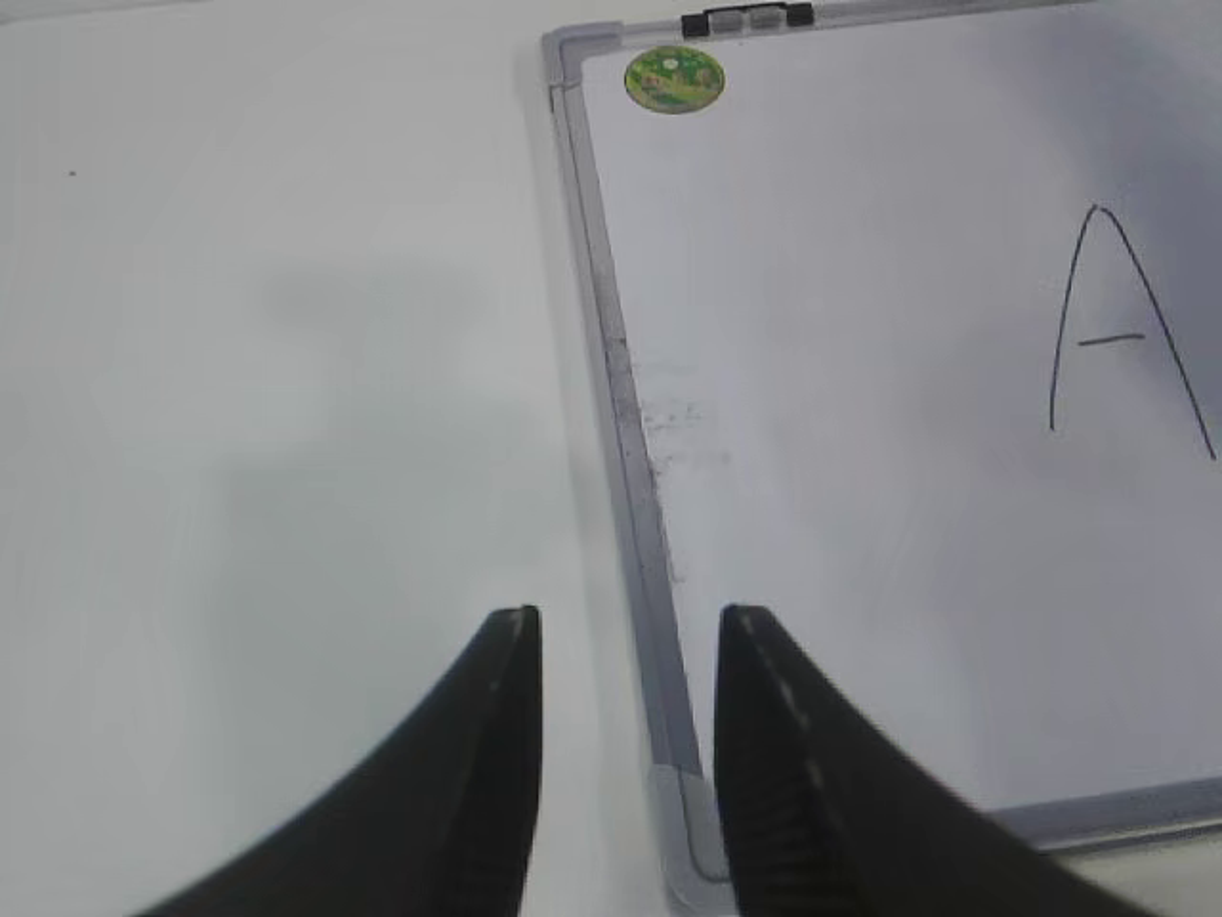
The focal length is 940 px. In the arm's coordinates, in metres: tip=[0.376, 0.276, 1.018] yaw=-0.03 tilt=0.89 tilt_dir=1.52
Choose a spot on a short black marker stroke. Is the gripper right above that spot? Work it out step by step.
Short black marker stroke: at (1096, 209)
Where the gripper would land: (599, 873)
Error right in the image ≈ 0.238 m
Error up in the image ≈ 0.295 m
Image right, in the arm's axes = (cos(yaw), sin(yaw)) = (cos(-0.03), sin(-0.03)) = (1.000, -0.030)
Image up, in the arm's axes = (-sin(yaw), cos(yaw)) = (0.030, 1.000)
Move = error right · image right + error up · image up = 0.238 · (1.000, -0.030) + 0.295 · (0.030, 1.000) = (0.247, 0.288) m
New position = tip + move = (0.376, 0.276) + (0.247, 0.288) = (0.623, 0.564) m
Distance to move = √(0.247² + 0.288²) = 0.379 m
Lined up (within 0.02 m)? 0.379 ≥ 0.02, so no
